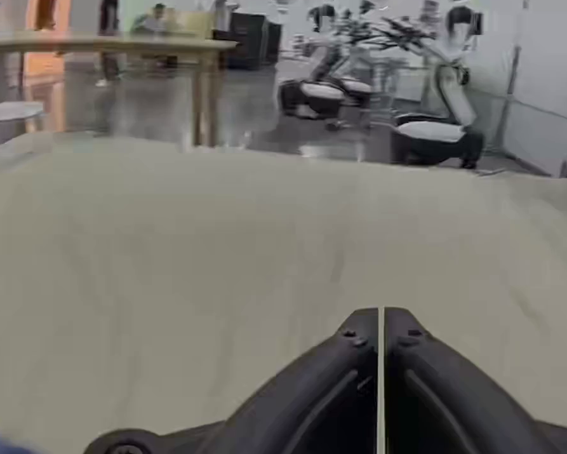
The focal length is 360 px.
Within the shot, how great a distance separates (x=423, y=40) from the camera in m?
1.996

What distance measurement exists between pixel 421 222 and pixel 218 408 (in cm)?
51.0

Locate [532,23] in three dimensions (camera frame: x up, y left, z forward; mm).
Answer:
(1760, -2135, 2260)

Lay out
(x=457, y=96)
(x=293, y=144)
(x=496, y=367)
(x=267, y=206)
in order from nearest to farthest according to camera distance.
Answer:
(x=496, y=367) < (x=267, y=206) < (x=457, y=96) < (x=293, y=144)

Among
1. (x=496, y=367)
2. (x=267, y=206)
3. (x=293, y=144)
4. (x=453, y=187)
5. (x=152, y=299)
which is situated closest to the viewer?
(x=496, y=367)

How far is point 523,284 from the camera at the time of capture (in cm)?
47.4

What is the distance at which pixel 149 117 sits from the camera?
3.323m

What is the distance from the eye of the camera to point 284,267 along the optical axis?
0.510 m

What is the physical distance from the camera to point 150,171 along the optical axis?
2.522ft

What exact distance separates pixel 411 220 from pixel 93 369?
0.581m

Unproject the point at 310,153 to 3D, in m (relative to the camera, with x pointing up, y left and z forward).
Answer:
(0.534, -0.193, 2.595)

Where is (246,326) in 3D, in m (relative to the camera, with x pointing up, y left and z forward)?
(-0.112, 0.045, 0.403)

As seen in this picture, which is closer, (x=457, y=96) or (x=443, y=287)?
(x=443, y=287)

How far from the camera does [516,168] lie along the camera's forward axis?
2.627 meters

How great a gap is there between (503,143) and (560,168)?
2.578 feet

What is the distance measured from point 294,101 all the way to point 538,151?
2434 millimetres

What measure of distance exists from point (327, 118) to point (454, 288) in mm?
3356

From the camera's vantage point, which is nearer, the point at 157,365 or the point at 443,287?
the point at 157,365

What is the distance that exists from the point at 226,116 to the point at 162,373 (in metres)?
3.400

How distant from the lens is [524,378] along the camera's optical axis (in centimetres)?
31.9

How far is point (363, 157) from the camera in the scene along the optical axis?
257.7cm

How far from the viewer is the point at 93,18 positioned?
5349 millimetres
